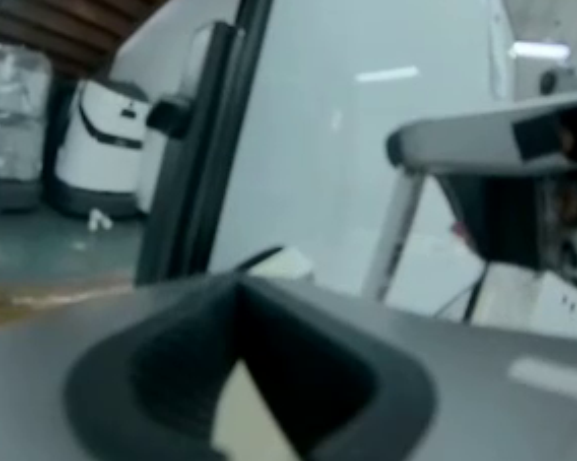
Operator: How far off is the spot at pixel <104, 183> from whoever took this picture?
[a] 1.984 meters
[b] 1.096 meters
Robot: a
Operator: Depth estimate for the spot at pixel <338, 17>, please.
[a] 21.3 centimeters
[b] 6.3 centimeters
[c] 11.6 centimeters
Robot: a
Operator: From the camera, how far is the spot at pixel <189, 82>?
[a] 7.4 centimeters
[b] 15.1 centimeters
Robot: b
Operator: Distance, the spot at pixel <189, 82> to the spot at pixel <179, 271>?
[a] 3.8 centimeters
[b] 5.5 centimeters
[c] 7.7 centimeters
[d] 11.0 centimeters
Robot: d
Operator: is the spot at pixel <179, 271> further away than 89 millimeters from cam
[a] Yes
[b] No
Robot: a
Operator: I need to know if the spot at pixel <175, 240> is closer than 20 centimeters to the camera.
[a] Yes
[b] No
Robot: a
